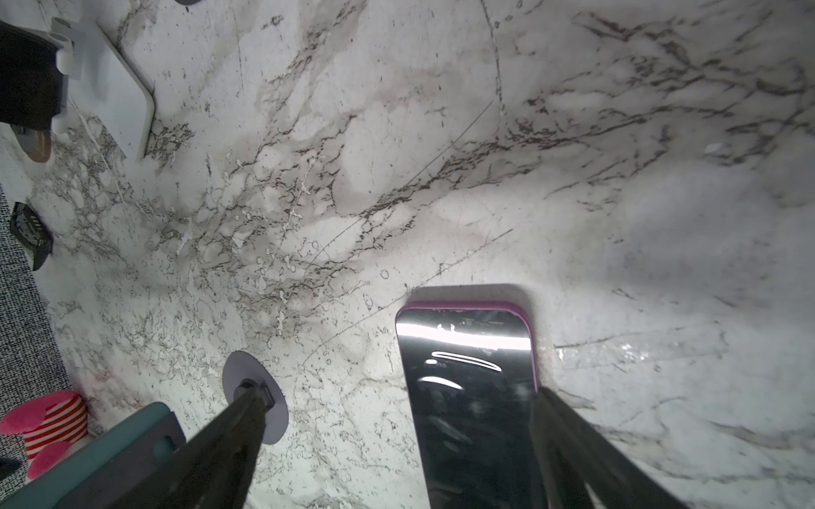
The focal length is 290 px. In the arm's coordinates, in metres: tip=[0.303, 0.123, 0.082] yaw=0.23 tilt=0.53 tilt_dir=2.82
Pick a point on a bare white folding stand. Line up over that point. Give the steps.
Bare white folding stand: at (103, 83)
Spot straight below the gripper: (444, 326)
Offset right in the image ≈ -0.314 m
Offset up in the image ≈ 0.150 m
Image right, in the arm's axes = (cos(yaw), sin(yaw)) = (cos(0.23), sin(0.23)) = (0.974, 0.228)
Image up, in the arm's axes = (-sin(yaw), cos(yaw)) = (-0.228, 0.974)
Move = offset right × image right + offset up × image up = -0.314 × (0.974, 0.228) + 0.150 × (-0.228, 0.974) = (-0.340, 0.075) m
Target = tip + move = (0.303, 0.123) + (-0.340, 0.075) = (-0.037, 0.198) m
Length of the move = √((-0.340)² + 0.075²) = 0.348 m
Lined up before moving (within 0.02 m)? 0.348 ≥ 0.02, so no
